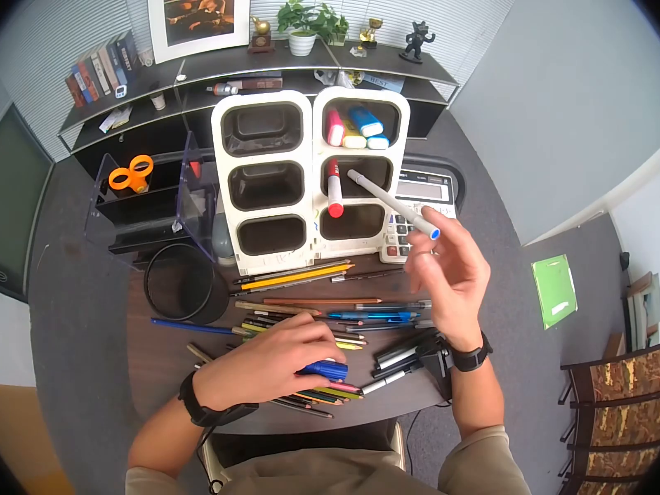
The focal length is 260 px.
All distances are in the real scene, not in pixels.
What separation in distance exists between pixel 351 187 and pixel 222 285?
0.222m

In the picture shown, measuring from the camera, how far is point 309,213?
30.8cm

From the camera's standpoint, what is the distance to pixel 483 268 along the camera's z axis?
223mm

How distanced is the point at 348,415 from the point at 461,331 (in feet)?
0.663

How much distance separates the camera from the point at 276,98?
0.726 ft

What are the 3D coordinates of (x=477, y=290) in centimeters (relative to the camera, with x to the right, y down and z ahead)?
(15.1, 4.4, 22.7)

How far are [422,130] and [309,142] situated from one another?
1.391 m

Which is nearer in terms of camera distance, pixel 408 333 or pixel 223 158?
pixel 223 158

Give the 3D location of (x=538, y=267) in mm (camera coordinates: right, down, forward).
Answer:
(1473, 149, 1352)

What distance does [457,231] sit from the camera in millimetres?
214

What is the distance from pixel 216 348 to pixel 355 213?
0.932 feet

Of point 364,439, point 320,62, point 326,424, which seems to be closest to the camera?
point 326,424

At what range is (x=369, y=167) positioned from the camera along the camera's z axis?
347mm

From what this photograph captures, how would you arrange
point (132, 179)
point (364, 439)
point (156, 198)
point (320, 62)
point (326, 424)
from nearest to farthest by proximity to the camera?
point (132, 179), point (326, 424), point (156, 198), point (364, 439), point (320, 62)

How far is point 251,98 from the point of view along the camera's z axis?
8.40 inches

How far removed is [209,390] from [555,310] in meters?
2.109

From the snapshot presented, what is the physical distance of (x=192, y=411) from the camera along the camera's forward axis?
201mm

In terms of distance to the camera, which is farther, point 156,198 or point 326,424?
point 156,198

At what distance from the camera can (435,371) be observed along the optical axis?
0.294 meters

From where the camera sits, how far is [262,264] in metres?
0.333

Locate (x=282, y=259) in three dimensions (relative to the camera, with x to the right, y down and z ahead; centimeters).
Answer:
(-6.3, 1.7, 33.9)

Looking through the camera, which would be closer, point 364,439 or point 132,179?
point 132,179

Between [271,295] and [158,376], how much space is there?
209mm
